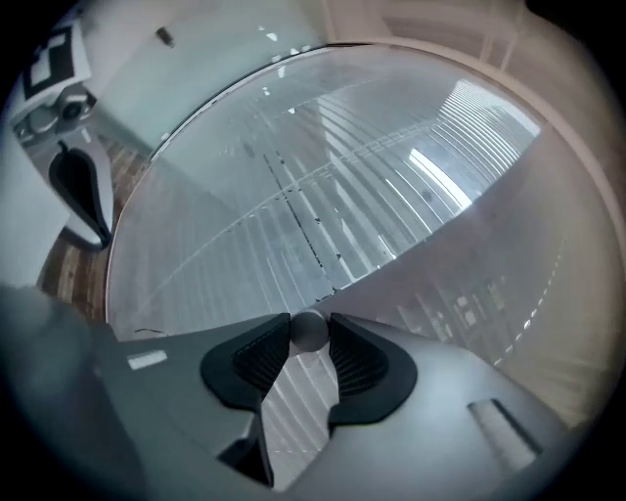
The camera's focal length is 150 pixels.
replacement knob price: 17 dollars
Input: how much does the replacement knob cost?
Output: 17 dollars
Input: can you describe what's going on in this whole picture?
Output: it's a fisheye view looking past a gripper with black ridged fingertips that meet around a small round grey piece. behind it is a big shiny, glassy-looking surface with striped reflections and some dark specks. another gripper-like part with a black tip and a black and white marker shows at the upper left.
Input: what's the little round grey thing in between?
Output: it's between the two black ridged fingertips of the gripper.
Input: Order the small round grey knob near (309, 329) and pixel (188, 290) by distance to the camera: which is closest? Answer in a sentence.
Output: In the depth comparison of the small round grey knob near (309, 329) and pixel (188, 290), the closer one is the small round grey knob near (309, 329).
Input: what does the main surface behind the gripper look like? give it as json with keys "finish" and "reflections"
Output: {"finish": "shiny, glass-like", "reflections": "bright stripes"}
